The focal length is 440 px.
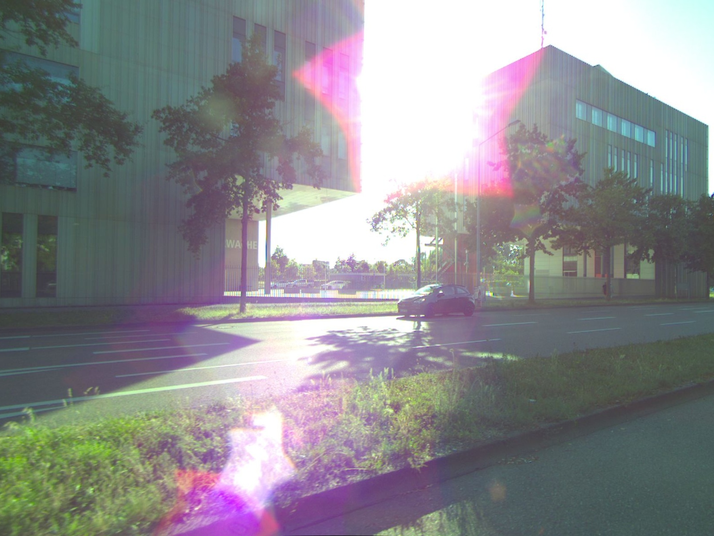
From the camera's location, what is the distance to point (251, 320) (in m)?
15.6

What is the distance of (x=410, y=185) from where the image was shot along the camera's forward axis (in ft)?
75.6

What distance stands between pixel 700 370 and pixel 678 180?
220 feet

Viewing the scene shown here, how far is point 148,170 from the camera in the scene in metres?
22.5

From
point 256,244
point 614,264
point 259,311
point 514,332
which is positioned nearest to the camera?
point 514,332

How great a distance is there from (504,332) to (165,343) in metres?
8.45

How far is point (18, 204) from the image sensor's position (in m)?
19.3

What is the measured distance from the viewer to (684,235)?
46209 millimetres

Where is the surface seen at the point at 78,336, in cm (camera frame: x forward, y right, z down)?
(1099, -715, 169)

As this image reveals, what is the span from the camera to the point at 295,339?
33.4 ft

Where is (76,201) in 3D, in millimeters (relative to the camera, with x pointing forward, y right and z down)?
(20630, -13449, -3067)

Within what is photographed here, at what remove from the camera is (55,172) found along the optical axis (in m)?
20.3

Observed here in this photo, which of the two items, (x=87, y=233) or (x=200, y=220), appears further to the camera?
(x=87, y=233)

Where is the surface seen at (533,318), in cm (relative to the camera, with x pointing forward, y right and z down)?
(1672, 658, 183)

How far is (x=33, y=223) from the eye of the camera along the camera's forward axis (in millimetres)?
19664

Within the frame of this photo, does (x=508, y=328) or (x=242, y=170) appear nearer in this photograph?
(x=508, y=328)

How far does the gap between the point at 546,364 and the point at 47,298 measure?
2194 cm

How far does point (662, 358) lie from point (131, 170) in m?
23.0

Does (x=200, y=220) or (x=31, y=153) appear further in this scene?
(x=31, y=153)

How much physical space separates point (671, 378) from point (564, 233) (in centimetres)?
3141

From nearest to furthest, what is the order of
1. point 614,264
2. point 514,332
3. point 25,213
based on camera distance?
1. point 514,332
2. point 25,213
3. point 614,264

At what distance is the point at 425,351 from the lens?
8.51 meters

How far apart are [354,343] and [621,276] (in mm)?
51228
